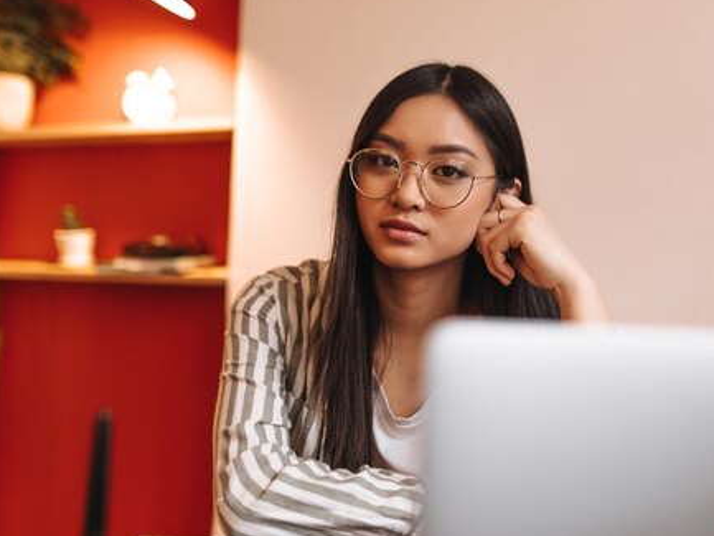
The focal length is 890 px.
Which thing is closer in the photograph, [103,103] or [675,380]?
[675,380]

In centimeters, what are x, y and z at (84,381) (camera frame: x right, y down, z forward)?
(-97, 41, 323)

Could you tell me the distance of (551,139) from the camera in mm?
2440

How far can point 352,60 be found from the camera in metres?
2.68

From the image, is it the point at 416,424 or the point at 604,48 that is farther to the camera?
the point at 604,48

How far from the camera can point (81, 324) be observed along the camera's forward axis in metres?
3.24

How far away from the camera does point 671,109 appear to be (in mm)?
2320

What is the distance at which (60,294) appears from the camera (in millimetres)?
3281

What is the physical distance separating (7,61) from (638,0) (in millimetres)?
2070

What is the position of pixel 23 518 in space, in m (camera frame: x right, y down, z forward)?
(-1.22, 0.92, 3.31)

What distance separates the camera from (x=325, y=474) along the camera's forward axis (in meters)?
1.28

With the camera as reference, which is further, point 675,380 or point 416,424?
point 416,424

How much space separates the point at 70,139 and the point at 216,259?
66cm

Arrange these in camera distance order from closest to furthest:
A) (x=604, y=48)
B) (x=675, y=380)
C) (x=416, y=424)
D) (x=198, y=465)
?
(x=675, y=380) < (x=416, y=424) < (x=604, y=48) < (x=198, y=465)

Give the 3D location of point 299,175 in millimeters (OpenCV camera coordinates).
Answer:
(-176, -282, 2744)

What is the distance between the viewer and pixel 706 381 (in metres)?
0.54

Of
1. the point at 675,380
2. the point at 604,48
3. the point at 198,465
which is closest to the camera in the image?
the point at 675,380

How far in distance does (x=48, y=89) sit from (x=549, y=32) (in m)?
1.84

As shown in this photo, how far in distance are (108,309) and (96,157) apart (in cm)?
54

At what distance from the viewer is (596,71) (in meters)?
2.40

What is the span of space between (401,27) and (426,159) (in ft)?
3.60

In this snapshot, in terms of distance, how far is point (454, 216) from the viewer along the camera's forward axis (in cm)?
167

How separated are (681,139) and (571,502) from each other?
197 centimetres
